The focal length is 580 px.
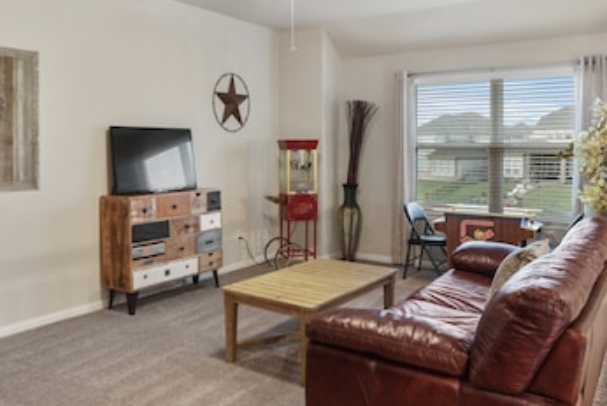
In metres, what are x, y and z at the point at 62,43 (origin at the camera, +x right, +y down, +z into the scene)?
(-1.79, -1.18, 4.05)

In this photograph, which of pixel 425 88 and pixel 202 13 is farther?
pixel 425 88

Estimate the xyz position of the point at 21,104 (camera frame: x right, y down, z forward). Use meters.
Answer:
(-1.96, -0.68, 3.80)

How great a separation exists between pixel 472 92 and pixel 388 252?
6.44 ft

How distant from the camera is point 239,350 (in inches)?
143

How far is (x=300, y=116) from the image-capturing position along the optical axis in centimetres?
638

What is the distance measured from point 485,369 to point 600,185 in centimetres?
334

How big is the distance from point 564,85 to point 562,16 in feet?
2.38

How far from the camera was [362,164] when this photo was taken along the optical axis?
674 cm

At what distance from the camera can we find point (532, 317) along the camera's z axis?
6.41 ft

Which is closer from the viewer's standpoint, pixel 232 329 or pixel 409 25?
pixel 232 329

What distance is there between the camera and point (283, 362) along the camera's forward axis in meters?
3.46

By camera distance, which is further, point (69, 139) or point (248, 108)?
point (248, 108)

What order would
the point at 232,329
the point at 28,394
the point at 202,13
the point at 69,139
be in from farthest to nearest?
the point at 202,13 → the point at 69,139 → the point at 232,329 → the point at 28,394

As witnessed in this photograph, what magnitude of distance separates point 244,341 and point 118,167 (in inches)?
68.6

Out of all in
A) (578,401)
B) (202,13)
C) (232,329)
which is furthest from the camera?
(202,13)

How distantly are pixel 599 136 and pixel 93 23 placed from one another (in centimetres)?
409

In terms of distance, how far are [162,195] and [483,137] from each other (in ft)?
11.4

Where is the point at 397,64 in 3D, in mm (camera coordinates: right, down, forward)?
(1017, -1543, 6423)

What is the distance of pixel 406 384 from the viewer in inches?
87.8

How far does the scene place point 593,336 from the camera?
2224 millimetres

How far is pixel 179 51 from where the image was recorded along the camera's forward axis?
16.8 feet

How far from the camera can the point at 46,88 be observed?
13.0 ft
